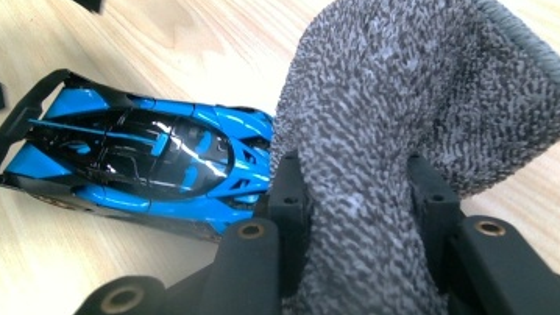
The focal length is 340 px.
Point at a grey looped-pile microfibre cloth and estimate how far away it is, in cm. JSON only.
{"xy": [423, 75], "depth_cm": 9.4}
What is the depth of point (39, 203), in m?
0.185
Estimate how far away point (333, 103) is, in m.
0.092
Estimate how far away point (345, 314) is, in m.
0.068
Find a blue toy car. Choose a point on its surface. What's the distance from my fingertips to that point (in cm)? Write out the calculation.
Where the fingertips would meet: at (346, 175), depth ≈ 11.2 cm
Blue toy car: at (128, 156), depth ≈ 15.5 cm
Forward = object depth - fingertip depth = 15.5 - 11.2 = 4.3 cm
Right of the fingertips ≈ -9.6 cm
Down from the fingertips ≈ -0.6 cm
Straight-line distance = √(forward² + right² + down²) = √(4.3² + (-9.6)² + (-0.6)²) = 10.5 cm
